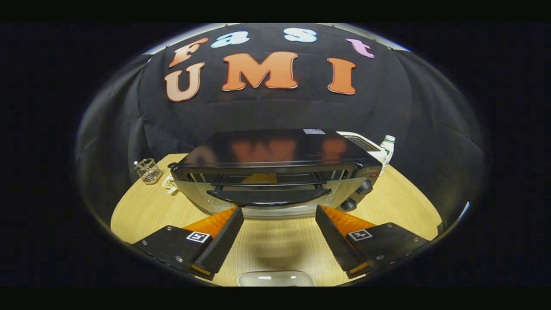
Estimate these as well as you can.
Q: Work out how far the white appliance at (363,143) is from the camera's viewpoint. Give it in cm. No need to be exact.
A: ~40 cm
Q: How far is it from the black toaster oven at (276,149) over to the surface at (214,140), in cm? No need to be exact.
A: ~17 cm
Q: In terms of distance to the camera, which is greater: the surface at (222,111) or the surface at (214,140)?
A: the surface at (222,111)
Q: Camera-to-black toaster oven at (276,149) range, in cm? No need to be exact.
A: ~25 cm
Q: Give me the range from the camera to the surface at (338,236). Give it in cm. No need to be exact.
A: ~8 cm
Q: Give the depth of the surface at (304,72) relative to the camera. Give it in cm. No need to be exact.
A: ~66 cm
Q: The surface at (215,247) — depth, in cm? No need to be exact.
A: ~7 cm
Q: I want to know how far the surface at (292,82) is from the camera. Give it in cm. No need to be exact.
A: ~70 cm
